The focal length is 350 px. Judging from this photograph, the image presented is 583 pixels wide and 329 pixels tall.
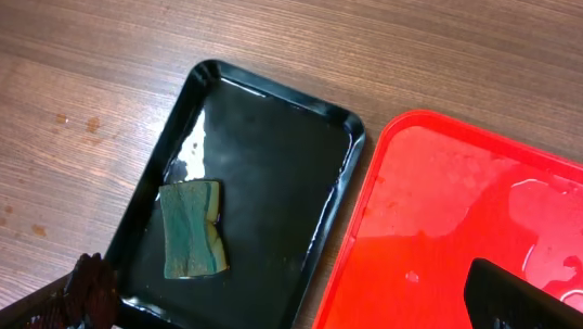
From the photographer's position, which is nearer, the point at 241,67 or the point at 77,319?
the point at 77,319

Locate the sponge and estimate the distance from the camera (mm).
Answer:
(194, 230), 358 mm

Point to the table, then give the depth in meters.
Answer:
[306, 313], 0.356 meters

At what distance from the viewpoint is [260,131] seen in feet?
1.238

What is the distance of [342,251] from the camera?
13.99 inches

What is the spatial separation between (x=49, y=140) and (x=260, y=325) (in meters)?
0.301

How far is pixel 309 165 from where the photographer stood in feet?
1.220

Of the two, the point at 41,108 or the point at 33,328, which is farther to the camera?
the point at 41,108

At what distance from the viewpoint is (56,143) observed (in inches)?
15.04

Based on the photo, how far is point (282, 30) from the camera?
39.3 cm

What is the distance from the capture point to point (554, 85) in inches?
14.94

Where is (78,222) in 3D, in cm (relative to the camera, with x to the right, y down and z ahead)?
(-22.5, 6.1, 37.1)

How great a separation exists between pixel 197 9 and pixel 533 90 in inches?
15.21

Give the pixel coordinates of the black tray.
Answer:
(270,142)

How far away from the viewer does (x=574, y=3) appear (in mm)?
389

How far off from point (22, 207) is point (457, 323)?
467mm

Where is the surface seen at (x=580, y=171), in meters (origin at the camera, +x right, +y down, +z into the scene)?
(0.296, 0.007, 0.357)

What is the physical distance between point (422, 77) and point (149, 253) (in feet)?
1.134

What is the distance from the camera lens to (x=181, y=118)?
0.369m
